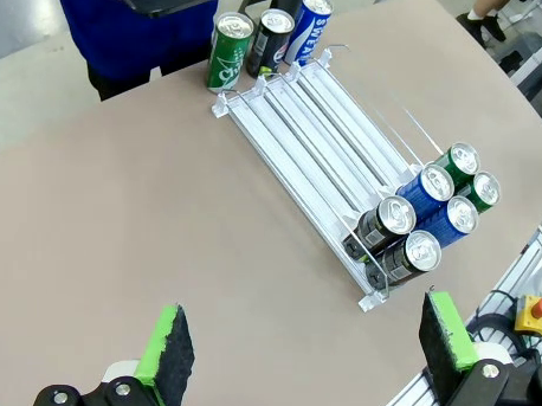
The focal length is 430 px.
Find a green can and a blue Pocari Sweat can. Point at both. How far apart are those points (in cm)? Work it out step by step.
Green can: at (232, 33), depth ≈ 55.9 cm
Blue Pocari Sweat can: at (453, 220), depth ≈ 51.0 cm
Offset in the image plane ≈ 38.0 cm
Depth offset = 55.9 − 51.0 = 4.9 cm
Straight-line distance = √(offset in the image plane² + depth offset²) = √(38.0² + 4.9²) = 38.3 cm
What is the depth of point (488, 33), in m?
2.301
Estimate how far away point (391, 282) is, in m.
0.553
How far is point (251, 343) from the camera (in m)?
0.524
